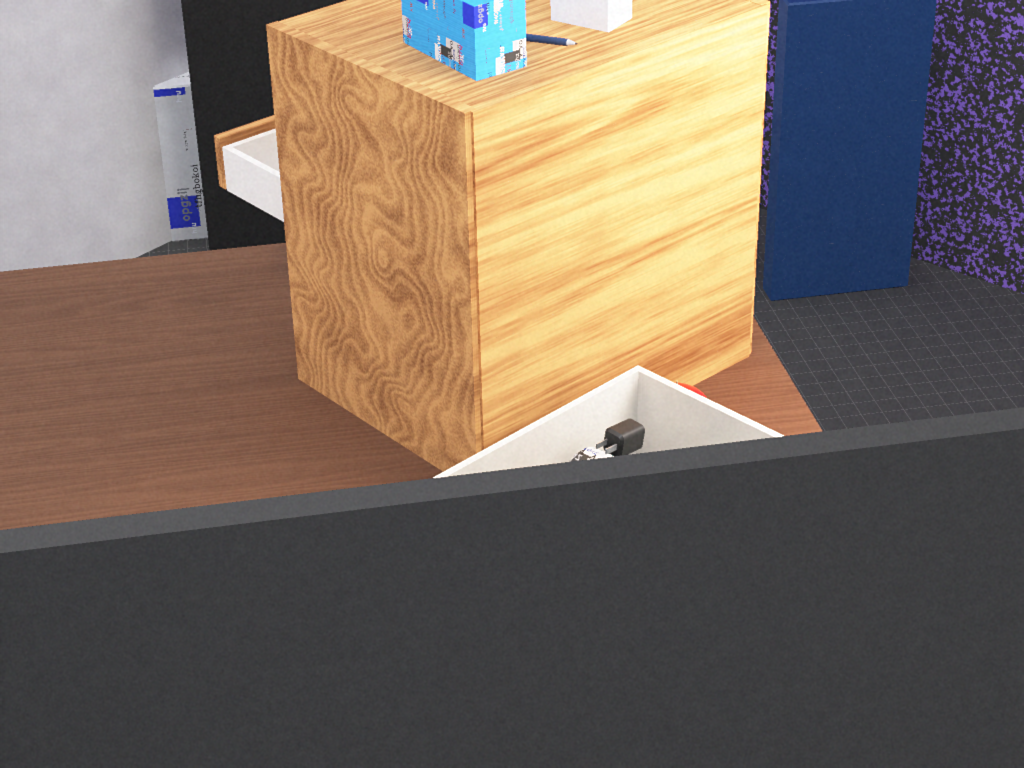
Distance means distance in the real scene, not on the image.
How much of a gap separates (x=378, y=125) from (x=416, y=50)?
0.088 meters

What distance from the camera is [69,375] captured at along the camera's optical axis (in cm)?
221.2

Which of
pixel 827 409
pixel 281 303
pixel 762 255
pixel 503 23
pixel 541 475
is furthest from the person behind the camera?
pixel 762 255

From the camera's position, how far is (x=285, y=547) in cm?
97.0

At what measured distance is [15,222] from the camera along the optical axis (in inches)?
164.77

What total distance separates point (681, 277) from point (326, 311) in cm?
38.9

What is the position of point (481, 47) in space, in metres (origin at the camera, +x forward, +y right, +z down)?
(1.820, -0.029, -0.321)

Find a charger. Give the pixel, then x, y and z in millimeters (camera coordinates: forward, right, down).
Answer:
(623, 438), at (1884, 110, 54)

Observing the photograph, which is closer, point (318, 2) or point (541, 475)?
point (541, 475)

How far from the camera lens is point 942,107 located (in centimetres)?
420.3

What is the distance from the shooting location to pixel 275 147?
222.5cm

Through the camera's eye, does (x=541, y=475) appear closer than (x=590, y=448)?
Yes

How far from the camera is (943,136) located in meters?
4.232

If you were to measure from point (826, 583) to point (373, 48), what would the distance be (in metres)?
1.020

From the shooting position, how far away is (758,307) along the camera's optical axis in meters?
4.236

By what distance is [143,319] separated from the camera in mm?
2322

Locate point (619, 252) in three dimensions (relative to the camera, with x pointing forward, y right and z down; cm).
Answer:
(199.0, 11.2, -13.7)

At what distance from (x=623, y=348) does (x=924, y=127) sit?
2399mm
